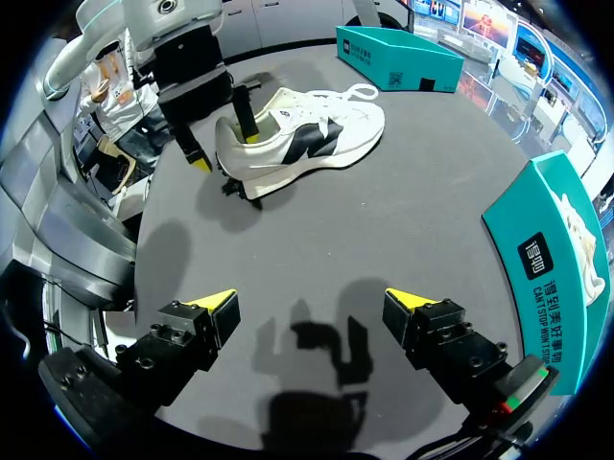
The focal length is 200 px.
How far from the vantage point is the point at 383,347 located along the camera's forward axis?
191mm

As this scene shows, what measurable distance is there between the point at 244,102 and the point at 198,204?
19.3 cm

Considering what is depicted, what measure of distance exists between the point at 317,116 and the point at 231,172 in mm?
138

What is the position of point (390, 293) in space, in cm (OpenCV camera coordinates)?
(4.7, 4.3, 10.8)

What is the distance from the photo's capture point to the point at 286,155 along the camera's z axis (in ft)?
0.87

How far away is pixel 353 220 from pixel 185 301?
0.877 ft

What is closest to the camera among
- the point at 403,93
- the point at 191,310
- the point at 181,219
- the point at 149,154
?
the point at 191,310

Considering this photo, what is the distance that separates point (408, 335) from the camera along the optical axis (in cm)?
7.8

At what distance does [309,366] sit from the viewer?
0.19 metres

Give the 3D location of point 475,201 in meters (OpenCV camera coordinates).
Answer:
(0.281, -0.032, 0.264)

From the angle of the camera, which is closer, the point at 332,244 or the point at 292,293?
the point at 292,293

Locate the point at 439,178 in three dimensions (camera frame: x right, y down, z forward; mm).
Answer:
(219, -71, 292)

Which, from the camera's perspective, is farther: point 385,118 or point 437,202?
point 385,118

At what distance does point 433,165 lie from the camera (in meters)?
0.31

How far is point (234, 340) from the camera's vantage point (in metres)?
0.21

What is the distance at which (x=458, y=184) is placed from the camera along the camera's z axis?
284 mm

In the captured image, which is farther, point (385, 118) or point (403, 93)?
point (403, 93)

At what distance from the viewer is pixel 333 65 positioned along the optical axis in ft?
1.83

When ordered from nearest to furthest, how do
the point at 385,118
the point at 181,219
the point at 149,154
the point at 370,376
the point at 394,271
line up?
the point at 370,376 → the point at 394,271 → the point at 181,219 → the point at 385,118 → the point at 149,154

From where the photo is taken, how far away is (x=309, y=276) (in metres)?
0.24

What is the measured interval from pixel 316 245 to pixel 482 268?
25.1cm

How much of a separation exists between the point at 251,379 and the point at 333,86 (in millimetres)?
637

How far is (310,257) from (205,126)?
17.37 inches
